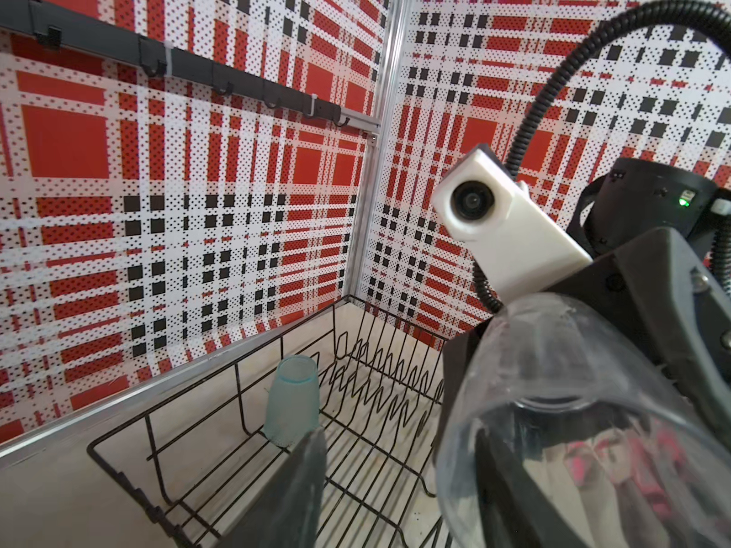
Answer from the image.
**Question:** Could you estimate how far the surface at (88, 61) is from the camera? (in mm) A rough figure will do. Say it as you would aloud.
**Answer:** three hundred seventy-six millimetres

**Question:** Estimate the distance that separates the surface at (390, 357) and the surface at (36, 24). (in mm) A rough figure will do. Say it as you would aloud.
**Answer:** six hundred forty-one millimetres

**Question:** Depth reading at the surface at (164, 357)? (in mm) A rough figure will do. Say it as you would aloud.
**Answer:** five hundred ninety-eight millimetres

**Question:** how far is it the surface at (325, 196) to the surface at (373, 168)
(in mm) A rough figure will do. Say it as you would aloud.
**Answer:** one hundred fifty-six millimetres

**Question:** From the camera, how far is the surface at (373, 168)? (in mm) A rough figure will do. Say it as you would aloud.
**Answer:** eight hundred eleven millimetres

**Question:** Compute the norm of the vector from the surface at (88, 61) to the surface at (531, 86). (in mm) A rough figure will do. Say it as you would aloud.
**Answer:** six hundred seventy-eight millimetres

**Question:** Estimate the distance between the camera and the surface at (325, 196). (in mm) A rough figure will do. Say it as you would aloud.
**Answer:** seven hundred fifty-one millimetres

